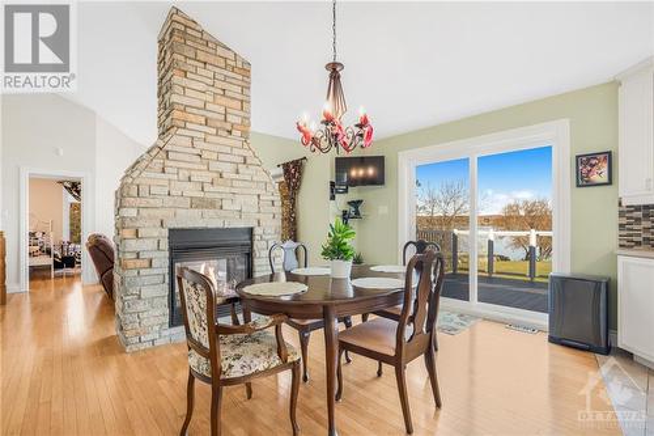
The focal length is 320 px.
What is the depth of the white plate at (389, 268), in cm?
264.3
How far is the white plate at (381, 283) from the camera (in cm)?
208.8
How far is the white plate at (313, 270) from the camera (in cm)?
256.6
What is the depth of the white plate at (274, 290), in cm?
195.2
